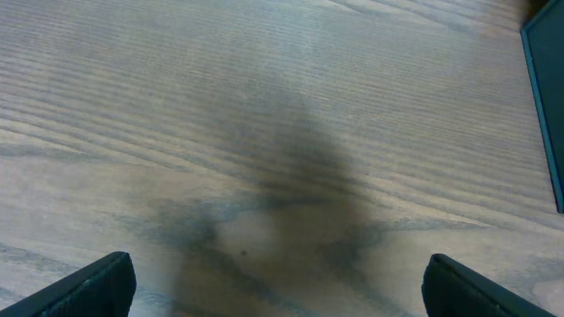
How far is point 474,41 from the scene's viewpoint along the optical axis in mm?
280

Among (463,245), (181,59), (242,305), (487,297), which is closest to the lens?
(487,297)

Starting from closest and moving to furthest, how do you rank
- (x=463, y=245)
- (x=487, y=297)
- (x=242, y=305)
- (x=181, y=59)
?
(x=487, y=297) < (x=242, y=305) < (x=463, y=245) < (x=181, y=59)

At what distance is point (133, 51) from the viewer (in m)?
0.24

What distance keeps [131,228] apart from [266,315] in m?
0.09

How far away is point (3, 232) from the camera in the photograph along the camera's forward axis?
0.17m

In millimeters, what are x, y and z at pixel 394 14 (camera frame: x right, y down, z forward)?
(102, -131, 286)

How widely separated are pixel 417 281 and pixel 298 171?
0.319 feet

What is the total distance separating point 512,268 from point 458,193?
0.175ft

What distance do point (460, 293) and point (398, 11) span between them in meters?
0.28

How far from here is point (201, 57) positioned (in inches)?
9.55

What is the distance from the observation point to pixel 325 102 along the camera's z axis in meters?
0.24

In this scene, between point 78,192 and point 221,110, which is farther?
point 221,110

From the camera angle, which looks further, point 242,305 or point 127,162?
point 127,162

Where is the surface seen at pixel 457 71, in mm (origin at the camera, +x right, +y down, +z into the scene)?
(146, -73, 263)

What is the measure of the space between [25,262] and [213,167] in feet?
0.38

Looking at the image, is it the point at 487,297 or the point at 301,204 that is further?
the point at 301,204

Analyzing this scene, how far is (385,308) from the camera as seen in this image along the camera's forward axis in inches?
7.04

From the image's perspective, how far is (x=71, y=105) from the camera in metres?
0.21

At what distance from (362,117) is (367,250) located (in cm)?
9.6

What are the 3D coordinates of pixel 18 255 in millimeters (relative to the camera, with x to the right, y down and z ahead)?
(-147, 54, 171)

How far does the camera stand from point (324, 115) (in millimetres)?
231

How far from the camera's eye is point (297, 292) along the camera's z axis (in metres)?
0.18
